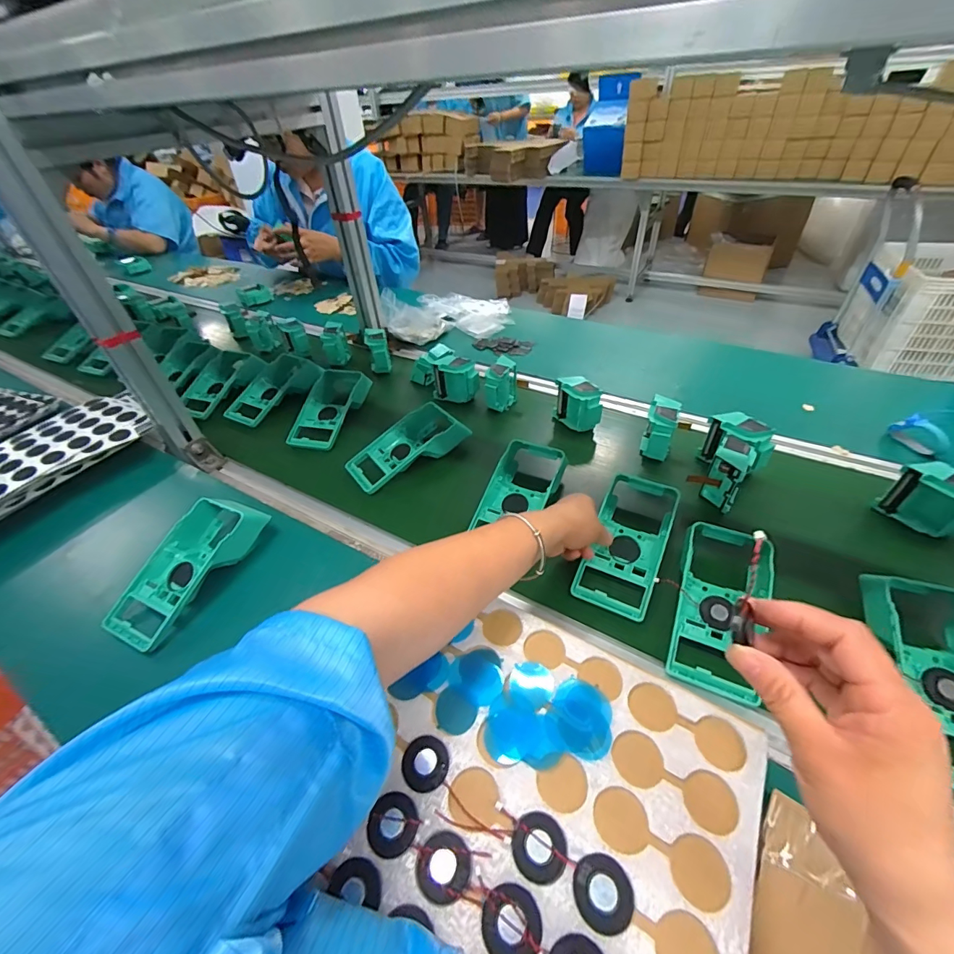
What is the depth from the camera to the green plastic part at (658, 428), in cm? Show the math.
Edges: (668, 397), (650, 460)
True size parallel to the image plane ≈ 9.8 cm
Apparent size = √((668 − 650)² + (460 − 397)²) = 66 px
Focal length ≈ 430 px
Distance from the camera = focal length × true size ÷ apparent size = 430 × 9.8 ÷ 66 = 63.8 cm
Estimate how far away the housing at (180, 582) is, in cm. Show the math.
Edges: (246, 505), (116, 638)
True size parallel to the image plane ≈ 22.2 cm
Apparent size = √((246 − 116)² + (638 − 505)²) = 186 px
Distance from the camera = focal length × true size ÷ apparent size = 430 × 22.2 ÷ 186 = 51.3 cm
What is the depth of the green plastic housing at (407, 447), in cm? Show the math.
Edges: (359, 486), (451, 415)
True size parallel to the image plane ≈ 18.1 cm
Apparent size = √((451 − 359)² + (486 − 415)²) = 116 px
Distance from the camera = focal length × true size ÷ apparent size = 430 × 18.1 ÷ 116 = 67.1 cm
